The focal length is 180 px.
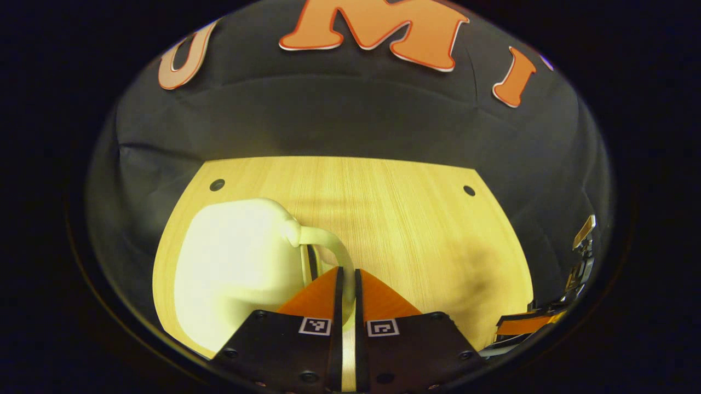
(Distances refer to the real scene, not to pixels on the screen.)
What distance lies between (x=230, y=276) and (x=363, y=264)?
0.22 metres

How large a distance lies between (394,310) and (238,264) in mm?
131

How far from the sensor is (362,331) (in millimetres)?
62

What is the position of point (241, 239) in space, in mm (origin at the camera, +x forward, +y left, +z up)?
(134, 99, -41)

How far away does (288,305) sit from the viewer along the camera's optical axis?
83 millimetres

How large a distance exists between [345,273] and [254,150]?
455mm

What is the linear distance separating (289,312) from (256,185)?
0.40m

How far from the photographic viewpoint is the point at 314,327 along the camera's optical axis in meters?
0.06

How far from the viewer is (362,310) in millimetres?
82

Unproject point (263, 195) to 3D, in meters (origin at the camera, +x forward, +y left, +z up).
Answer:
(0.382, 0.206, 0.015)

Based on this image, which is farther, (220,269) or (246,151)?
(246,151)

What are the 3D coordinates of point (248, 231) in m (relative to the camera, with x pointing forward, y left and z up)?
(0.139, 0.092, -0.032)

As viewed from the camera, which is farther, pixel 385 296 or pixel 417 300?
pixel 417 300

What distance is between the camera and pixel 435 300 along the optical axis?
242 millimetres

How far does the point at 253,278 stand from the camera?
0.386 feet

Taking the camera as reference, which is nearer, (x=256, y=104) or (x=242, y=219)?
(x=242, y=219)

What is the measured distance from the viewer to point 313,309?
0.08 m

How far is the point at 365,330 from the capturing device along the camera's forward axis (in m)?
0.06

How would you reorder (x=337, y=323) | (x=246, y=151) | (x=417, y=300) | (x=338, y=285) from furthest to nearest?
(x=246, y=151)
(x=417, y=300)
(x=338, y=285)
(x=337, y=323)

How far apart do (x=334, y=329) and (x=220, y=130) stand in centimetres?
53.3

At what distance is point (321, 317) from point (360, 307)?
2.4 cm

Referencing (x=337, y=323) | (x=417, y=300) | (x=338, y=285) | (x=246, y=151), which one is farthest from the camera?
(x=246, y=151)

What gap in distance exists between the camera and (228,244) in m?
0.13
